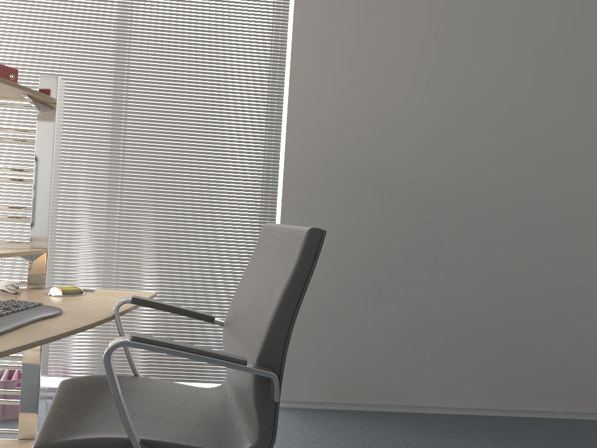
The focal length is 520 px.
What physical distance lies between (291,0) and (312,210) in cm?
126

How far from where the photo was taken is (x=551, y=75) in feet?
9.99

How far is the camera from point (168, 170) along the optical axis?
2970mm

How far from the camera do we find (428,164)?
300cm

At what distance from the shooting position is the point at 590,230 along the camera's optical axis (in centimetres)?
307

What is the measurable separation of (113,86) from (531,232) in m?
2.57

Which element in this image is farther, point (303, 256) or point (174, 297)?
point (174, 297)

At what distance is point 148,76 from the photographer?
2.96 m

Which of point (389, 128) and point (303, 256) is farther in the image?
point (389, 128)

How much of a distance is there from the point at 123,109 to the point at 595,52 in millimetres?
2786

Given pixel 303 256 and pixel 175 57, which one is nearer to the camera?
pixel 303 256

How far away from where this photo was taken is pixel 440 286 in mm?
3013

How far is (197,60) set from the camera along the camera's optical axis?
2.97m

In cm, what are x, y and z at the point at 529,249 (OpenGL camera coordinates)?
(136, -15, -305)

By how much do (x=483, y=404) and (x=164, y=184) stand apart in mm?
2261

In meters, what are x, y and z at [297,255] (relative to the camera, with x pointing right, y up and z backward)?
(0.00, -0.08, -1.30)

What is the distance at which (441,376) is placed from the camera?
302cm

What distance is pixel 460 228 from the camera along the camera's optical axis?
9.90 ft

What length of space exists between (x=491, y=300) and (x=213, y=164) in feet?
5.94

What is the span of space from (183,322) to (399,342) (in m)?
1.26

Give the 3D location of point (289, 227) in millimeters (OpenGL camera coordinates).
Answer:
(-25, -9, -1456)
